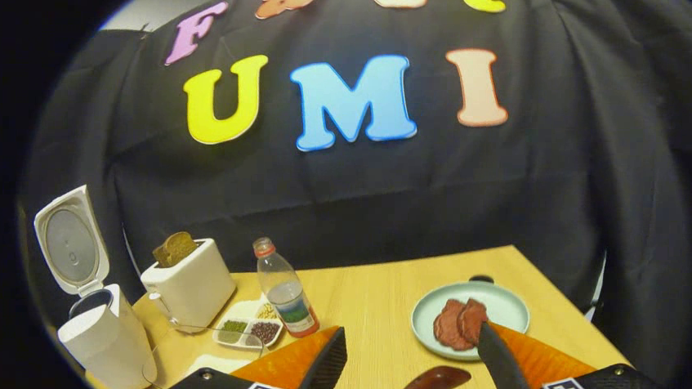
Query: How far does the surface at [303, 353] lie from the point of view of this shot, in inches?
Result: 4.0 inches.
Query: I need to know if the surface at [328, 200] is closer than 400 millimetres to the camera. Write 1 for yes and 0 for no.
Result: 0
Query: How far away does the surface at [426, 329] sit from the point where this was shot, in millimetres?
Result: 356 millimetres.
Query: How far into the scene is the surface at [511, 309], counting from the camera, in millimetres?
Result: 331 millimetres.
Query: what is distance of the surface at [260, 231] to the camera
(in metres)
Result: 0.809 metres.
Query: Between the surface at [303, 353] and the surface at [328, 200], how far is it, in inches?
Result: 26.0 inches.
